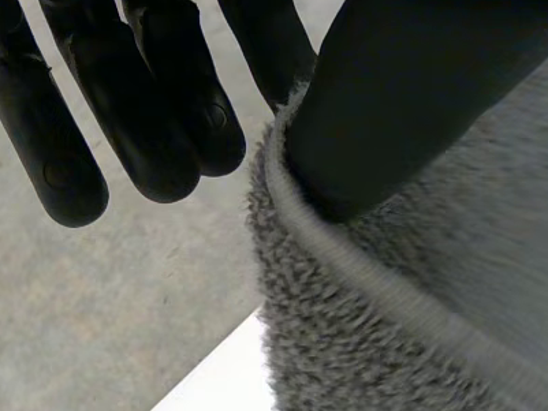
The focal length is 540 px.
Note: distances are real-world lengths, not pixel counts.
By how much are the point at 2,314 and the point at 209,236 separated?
11.25 inches

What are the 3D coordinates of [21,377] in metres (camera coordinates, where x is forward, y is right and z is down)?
(0.661, -0.325, 0.222)

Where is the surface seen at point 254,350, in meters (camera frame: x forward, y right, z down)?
(0.674, -0.025, 0.182)

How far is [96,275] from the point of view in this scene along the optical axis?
2.254 feet

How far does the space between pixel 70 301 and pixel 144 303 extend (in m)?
0.096

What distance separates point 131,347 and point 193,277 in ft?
0.409

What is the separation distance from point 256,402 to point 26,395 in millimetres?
312

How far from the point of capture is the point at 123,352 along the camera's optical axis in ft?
2.316

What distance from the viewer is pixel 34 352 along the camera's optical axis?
665 millimetres

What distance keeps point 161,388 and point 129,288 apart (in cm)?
14.8

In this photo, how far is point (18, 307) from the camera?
2.147ft

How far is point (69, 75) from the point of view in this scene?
66.1 centimetres

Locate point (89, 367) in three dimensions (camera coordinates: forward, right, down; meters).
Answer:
(0.691, -0.245, 0.216)

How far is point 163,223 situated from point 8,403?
11.99 inches

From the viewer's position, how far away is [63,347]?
0.677 meters

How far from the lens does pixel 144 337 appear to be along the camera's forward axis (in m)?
0.714

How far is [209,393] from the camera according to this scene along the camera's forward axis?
2.154ft

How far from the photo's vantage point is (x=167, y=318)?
724mm
